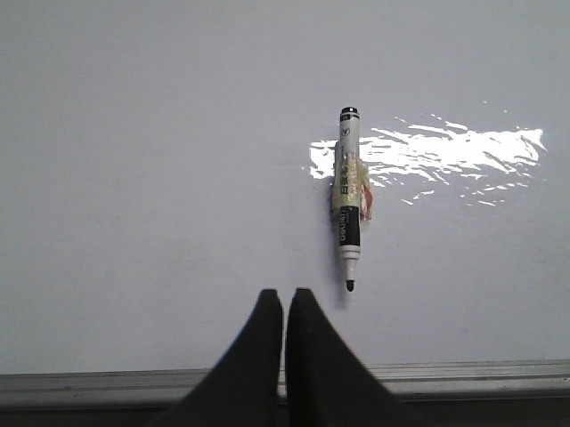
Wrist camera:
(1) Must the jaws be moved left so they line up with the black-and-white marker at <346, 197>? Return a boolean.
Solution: false
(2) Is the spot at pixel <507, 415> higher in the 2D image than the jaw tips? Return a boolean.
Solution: false
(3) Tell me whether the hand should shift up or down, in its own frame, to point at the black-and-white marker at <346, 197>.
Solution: down
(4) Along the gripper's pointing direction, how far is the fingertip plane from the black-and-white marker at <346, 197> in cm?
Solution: 18.8 cm
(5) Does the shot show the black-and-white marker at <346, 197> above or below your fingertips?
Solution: above
